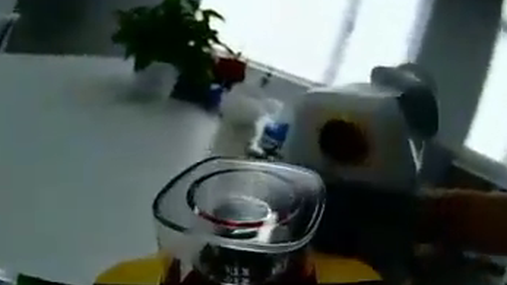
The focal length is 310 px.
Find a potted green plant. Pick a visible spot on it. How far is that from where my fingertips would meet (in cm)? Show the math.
Where the fingertips would meet: pixel (222, 243), depth ≈ 12.4 cm
Potted green plant: pixel (170, 38), depth ≈ 90.3 cm
Ahead = object depth - fingertip depth = 90.3 - 12.4 = 77.9 cm
Right of the fingertips ≈ -17.4 cm
Down from the fingertips ≈ -30.8 cm
Distance = sqrt(ahead^2 + right^2 + down^2) = sqrt(77.9^2 + (-17.4)^2 + (-30.8)^2) = 85.6 cm
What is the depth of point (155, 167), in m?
0.531
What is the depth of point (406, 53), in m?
2.019
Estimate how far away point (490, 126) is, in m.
1.857
